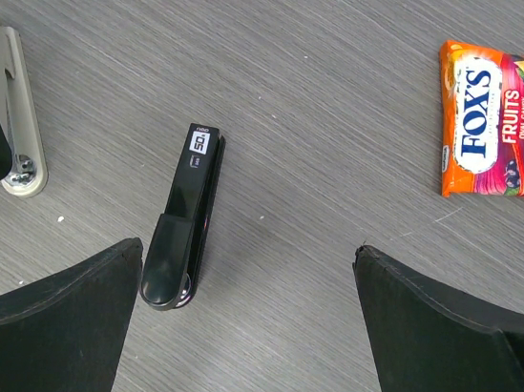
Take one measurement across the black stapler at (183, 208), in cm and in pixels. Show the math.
True span ~ 14.2 cm
Endpoints: (163, 309), (200, 125)
Apparent span = sqrt((200 - 163)**2 + (309 - 125)**2) = 188 px
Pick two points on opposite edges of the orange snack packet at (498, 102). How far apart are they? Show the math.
True span ~ 12.3 cm
Endpoints: (498, 51), (498, 194)
Apparent span = 194 - 51 = 143 px
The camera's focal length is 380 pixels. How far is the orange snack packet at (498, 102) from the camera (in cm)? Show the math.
Depth = focal length * true span / apparent span = 380 * 12.3 / 143 = 32.7 cm
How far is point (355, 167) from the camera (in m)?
0.332
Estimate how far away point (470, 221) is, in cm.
33.0
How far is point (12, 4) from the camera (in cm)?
33.8
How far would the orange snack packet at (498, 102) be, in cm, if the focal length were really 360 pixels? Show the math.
Depth = focal length * true span / apparent span = 360 * 12.3 / 143 = 31.0 cm
